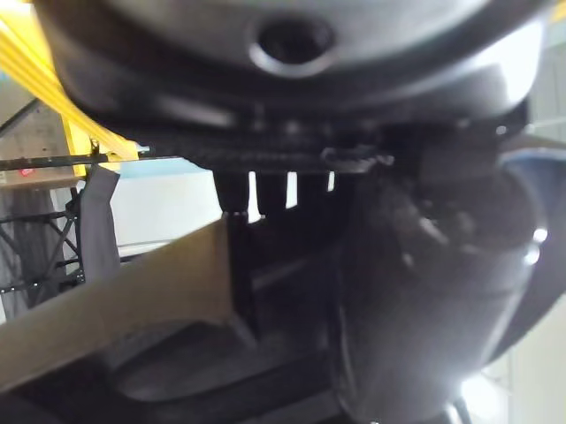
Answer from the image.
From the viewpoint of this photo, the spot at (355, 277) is 82 mm away.
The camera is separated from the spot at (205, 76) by 47 mm.
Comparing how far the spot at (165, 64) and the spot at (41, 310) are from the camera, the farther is the spot at (41, 310).
